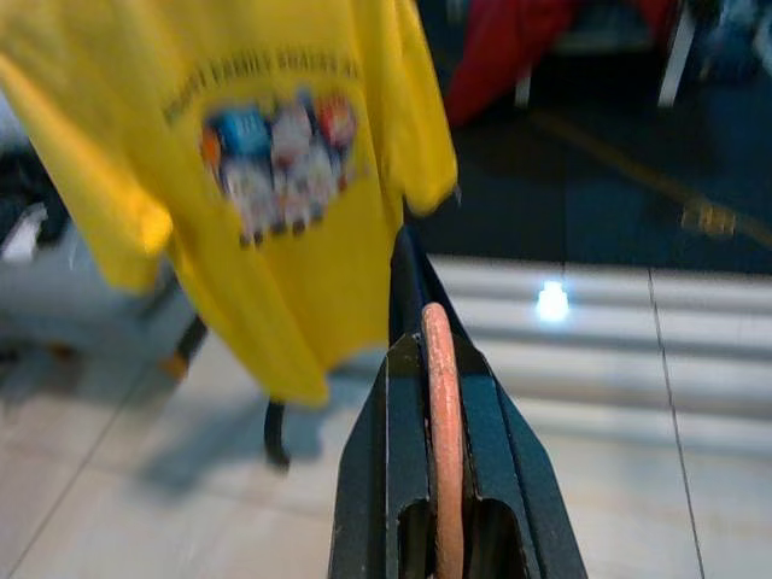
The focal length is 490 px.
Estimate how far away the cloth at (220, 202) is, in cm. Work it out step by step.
Actual size ≈ 38.7 cm
Opposite edges: (65, 202), (439, 202)
Size in the image = 439 − 65 = 374 px
Depth = focal length × actual size ÷ size in the image = 490 × 38.7 ÷ 374 = 50.7 cm
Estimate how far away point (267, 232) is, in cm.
55.2
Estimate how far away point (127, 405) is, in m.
1.03
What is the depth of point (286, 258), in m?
0.59
